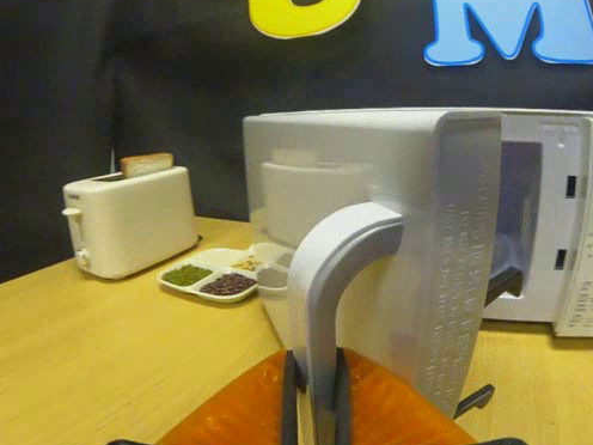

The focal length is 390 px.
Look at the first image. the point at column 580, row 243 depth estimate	267 millimetres
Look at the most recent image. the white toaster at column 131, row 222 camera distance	529 millimetres
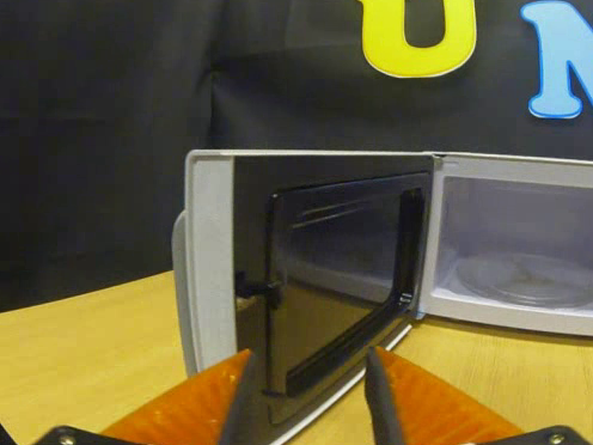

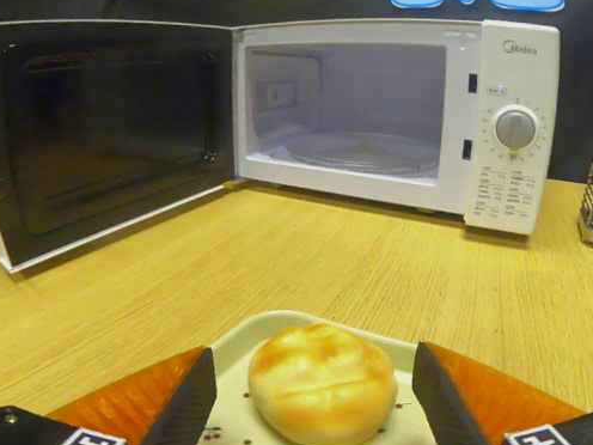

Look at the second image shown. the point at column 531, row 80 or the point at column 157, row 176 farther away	the point at column 157, row 176
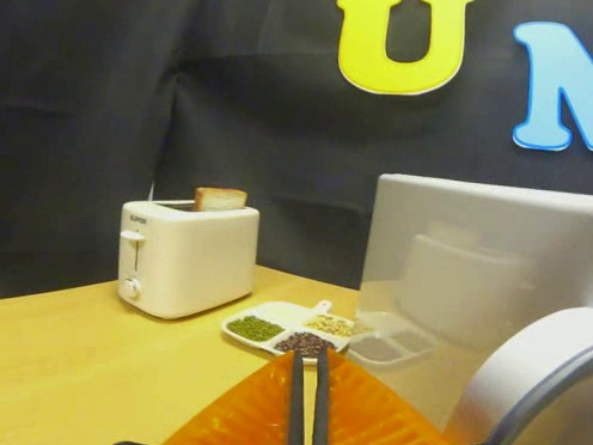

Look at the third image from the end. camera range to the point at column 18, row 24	591 millimetres
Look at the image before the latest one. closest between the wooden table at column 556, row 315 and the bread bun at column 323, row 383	the bread bun
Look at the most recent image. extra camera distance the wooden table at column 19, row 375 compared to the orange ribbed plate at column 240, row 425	189 millimetres
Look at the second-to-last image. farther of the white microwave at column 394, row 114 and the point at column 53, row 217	the white microwave at column 394, row 114
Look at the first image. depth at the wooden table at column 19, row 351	350 millimetres
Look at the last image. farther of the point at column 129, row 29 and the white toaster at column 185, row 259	the point at column 129, row 29
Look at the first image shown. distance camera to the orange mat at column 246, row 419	96 millimetres
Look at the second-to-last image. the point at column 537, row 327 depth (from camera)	237 millimetres
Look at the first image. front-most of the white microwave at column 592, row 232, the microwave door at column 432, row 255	the microwave door
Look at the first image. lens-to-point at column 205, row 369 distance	335 millimetres
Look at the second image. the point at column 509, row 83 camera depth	639 millimetres
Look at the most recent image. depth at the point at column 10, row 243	676 millimetres
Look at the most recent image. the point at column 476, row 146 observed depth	634 millimetres
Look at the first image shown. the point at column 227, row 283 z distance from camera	490 millimetres
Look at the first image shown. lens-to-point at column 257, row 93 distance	779 millimetres
